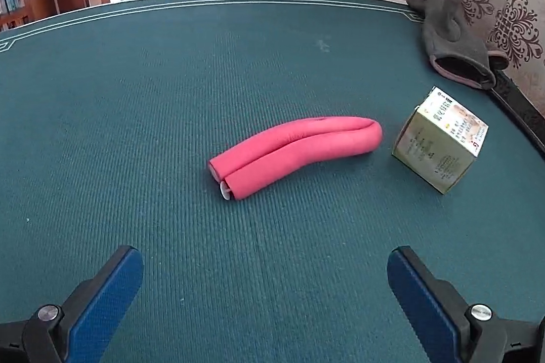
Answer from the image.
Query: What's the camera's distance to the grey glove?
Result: about 26.8 centimetres
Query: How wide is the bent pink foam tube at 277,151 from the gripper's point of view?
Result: about 2.9 centimetres
